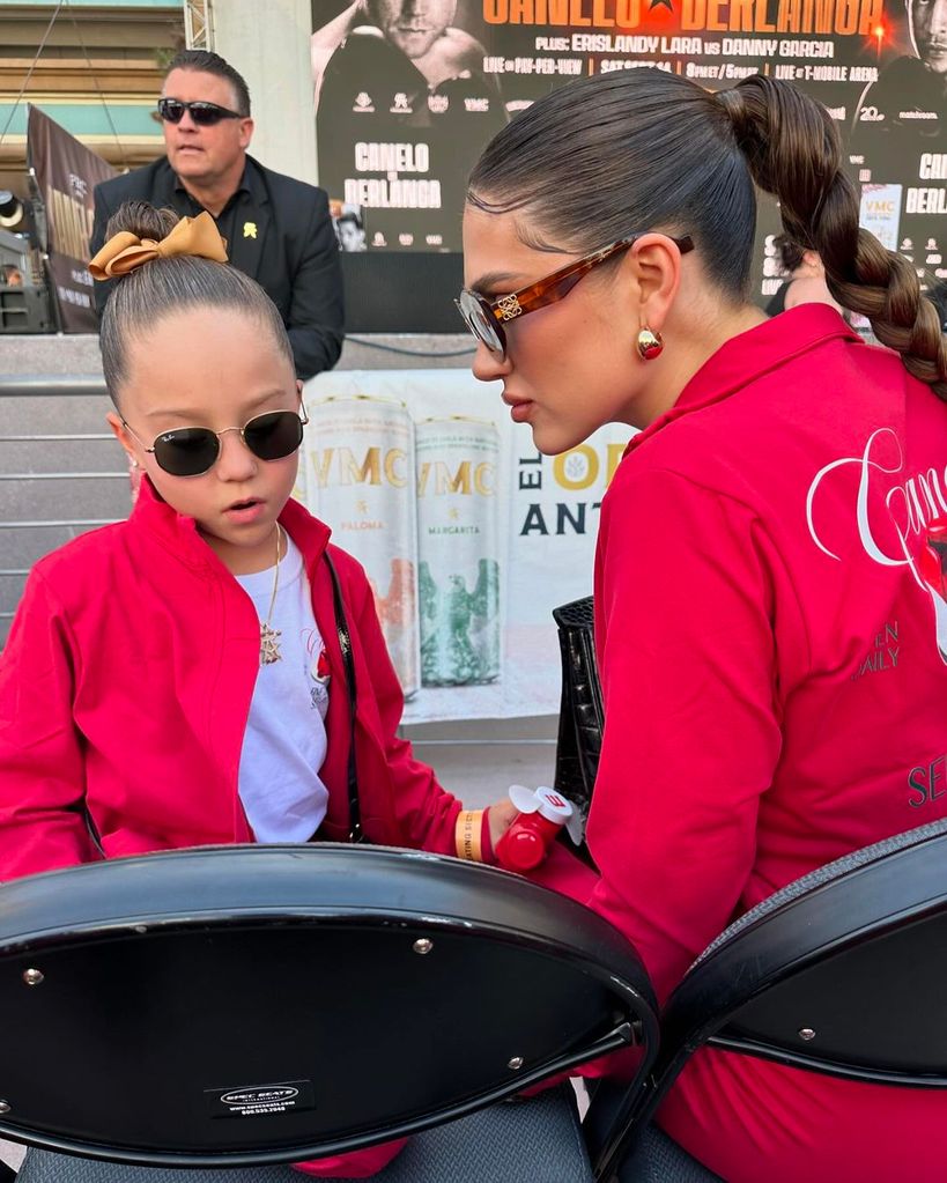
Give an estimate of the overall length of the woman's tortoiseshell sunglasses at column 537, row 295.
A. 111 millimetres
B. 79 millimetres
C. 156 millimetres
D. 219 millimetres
C.
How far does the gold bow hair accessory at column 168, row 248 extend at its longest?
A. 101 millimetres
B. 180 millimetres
A.
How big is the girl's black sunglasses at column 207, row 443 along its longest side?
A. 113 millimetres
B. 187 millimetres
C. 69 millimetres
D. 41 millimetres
A.
